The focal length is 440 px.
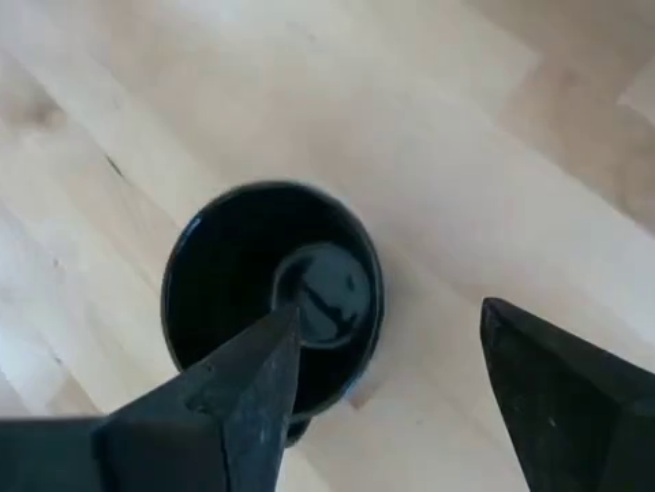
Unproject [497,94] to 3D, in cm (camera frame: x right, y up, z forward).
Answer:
(10.2, 9.0, 26.1)

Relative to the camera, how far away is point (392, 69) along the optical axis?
11.11 inches

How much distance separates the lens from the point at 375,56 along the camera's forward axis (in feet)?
0.94

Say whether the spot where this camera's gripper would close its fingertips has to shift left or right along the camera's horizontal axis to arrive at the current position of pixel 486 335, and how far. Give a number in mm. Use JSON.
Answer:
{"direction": "right", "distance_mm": 22}

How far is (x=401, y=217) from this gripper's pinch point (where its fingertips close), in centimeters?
17.1

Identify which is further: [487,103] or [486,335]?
[487,103]

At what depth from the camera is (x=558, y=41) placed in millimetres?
252

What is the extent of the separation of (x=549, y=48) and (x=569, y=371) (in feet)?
0.81

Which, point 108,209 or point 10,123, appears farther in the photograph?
point 10,123

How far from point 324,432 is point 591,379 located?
0.777ft

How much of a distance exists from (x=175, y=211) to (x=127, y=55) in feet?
0.43

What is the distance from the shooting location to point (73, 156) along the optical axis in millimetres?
357

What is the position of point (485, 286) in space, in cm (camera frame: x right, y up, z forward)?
(9.2, -2.3, 25.5)

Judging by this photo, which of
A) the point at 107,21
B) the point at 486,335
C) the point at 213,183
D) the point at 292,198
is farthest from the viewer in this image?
the point at 107,21

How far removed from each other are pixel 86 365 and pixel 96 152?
0.16 m

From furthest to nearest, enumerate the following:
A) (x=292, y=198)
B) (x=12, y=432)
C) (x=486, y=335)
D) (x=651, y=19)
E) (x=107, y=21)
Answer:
(x=107, y=21) → (x=651, y=19) → (x=292, y=198) → (x=486, y=335) → (x=12, y=432)

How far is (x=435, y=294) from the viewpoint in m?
0.26

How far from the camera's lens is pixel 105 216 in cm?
34.2

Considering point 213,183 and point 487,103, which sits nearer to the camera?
point 487,103

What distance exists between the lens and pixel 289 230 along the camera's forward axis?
261mm

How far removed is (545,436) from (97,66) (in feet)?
1.30

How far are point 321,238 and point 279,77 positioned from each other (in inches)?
4.69

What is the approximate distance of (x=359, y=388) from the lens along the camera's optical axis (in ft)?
0.90

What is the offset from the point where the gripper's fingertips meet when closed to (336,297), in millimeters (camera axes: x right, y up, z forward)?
(-10, -14, 171)

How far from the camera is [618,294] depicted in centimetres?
23.3

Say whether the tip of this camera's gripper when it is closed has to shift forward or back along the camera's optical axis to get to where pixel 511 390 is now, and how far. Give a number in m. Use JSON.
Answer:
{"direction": "back", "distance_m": 0.019}

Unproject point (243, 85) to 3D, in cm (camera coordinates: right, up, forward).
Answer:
(-5.9, 11.3, 31.5)
